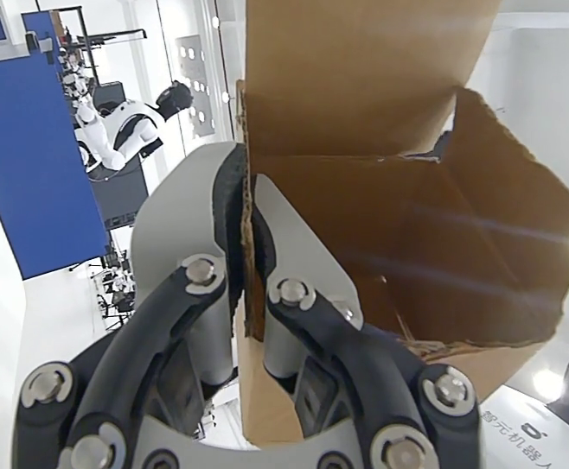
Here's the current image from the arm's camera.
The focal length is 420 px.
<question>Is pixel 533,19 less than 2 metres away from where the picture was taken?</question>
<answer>Nope.</answer>
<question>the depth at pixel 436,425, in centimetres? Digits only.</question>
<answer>7.5</answer>
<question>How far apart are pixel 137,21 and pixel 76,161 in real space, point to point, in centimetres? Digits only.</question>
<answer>646.8</answer>
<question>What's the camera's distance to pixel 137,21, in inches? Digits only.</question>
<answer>247.1</answer>
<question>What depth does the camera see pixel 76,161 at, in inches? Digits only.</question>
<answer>41.1</answer>
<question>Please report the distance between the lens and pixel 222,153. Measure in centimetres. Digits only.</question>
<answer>12.8</answer>
